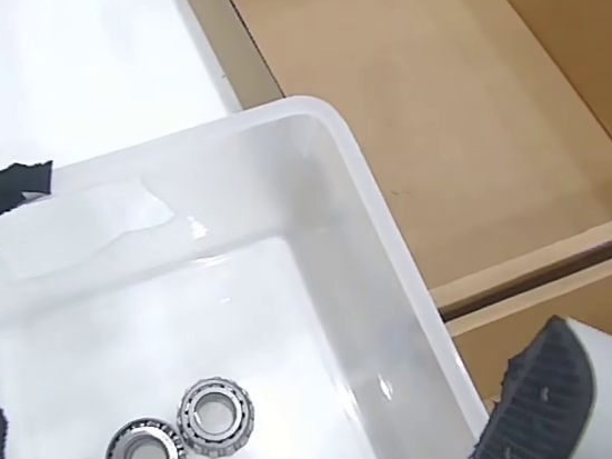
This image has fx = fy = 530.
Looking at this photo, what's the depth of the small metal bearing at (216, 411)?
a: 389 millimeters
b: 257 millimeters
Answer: b
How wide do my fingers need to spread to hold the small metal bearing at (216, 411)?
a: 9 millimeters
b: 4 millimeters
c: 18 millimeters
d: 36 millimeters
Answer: d
